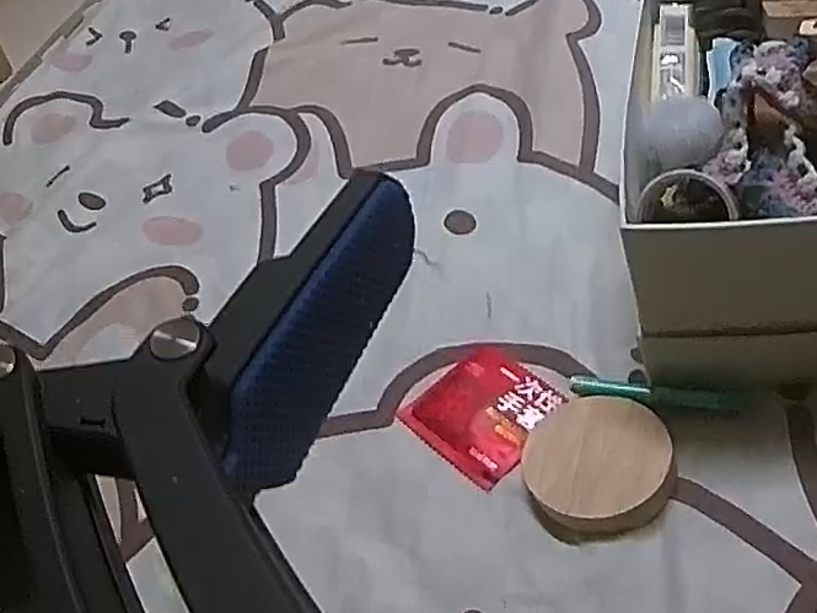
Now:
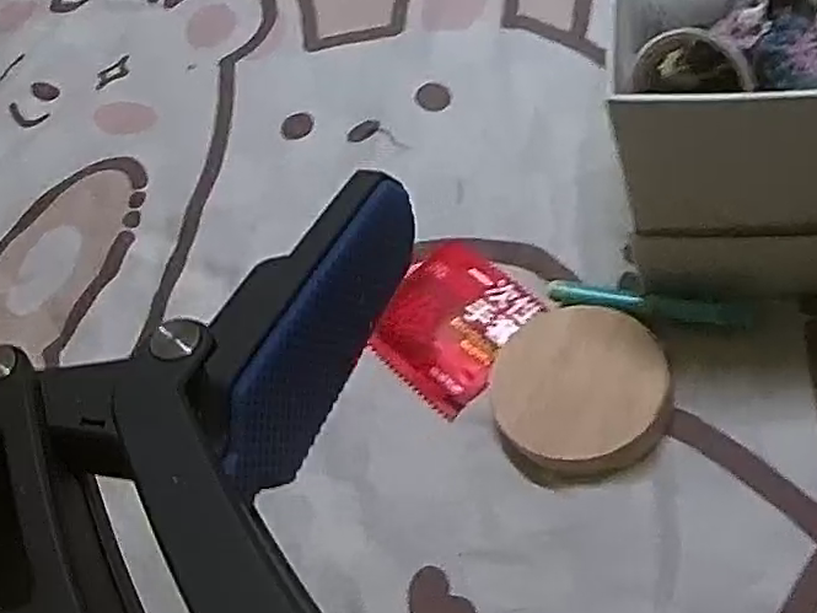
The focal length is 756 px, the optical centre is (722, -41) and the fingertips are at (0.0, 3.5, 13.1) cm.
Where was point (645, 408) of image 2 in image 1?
[654, 477]
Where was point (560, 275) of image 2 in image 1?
[579, 372]
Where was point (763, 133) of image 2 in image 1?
[747, 252]
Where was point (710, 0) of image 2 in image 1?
[702, 143]
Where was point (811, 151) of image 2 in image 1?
[786, 266]
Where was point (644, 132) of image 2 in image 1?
[649, 253]
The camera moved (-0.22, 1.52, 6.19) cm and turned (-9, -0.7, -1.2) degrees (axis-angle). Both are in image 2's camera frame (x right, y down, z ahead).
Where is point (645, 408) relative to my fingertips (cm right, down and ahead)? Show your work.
Same point in image 1: (654, 477)
Lens distortion: too large to triangulate
Depth: about 22.5 cm
Right of the camera: about -2.6 cm
Down from the camera: about 15.3 cm
Offset = (right, down, depth) - fingertips = (-2.6, 15.3, 22.5) - (0.0, 3.5, 13.1) = (-2.6, 11.8, 9.4) cm
Would the fingertips close on that exact spot? no
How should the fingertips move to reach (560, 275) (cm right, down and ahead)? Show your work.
Same point in image 1: (579, 372)
Lens distortion: too large to triangulate
Depth: about 29.2 cm
Right of the camera: about -6.8 cm
Down from the camera: about 13.2 cm
Offset = (right, down, depth) - fingertips = (-6.8, 13.2, 29.2) - (0.0, 3.5, 13.1) = (-6.8, 9.7, 16.1) cm
Would the fingertips close on that exact spot? no
